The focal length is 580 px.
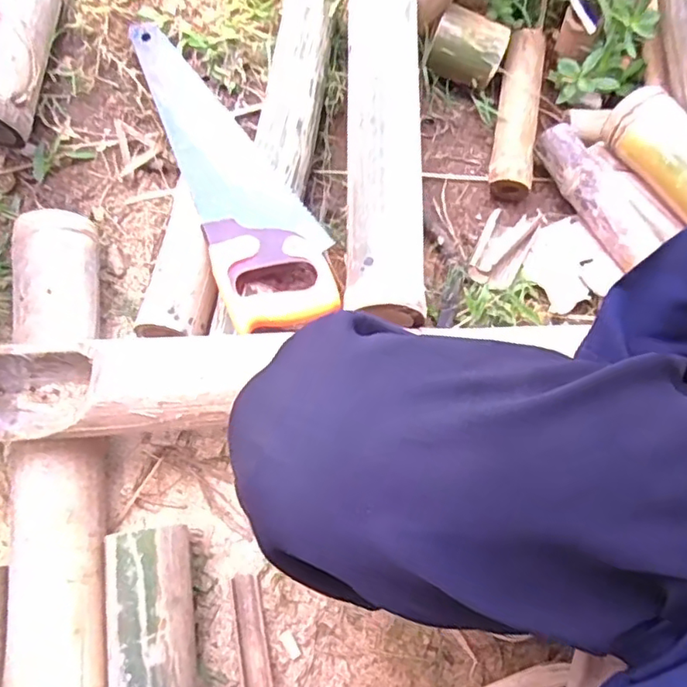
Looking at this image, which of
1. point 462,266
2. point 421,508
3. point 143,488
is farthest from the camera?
point 462,266

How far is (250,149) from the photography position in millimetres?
689

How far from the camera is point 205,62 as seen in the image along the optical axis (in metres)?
0.778

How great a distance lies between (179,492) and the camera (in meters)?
0.633

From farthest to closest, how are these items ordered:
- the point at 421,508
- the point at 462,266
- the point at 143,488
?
the point at 462,266 > the point at 143,488 > the point at 421,508

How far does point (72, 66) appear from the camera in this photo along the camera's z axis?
2.536ft

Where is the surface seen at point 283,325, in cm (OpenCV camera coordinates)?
(-6.2, -1.8, 60.2)

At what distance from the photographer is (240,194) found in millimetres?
656

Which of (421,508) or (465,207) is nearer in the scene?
(421,508)

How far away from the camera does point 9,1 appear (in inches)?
28.03

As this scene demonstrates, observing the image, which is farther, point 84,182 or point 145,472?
point 84,182

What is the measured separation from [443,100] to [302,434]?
664 mm

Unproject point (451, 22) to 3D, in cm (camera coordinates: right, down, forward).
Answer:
(13.6, -40.2, 72.8)

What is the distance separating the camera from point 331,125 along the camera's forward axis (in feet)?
2.555

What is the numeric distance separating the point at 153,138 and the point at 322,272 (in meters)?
0.327

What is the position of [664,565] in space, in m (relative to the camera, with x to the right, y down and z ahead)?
(0.155, 0.107, 0.280)

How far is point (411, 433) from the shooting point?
0.256 m

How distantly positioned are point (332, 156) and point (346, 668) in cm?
60.7

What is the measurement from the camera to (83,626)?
0.522 meters

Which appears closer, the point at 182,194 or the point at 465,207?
the point at 182,194

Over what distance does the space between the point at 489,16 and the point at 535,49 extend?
74 millimetres

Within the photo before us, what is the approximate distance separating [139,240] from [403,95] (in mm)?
370

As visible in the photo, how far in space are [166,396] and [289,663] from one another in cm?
29.9
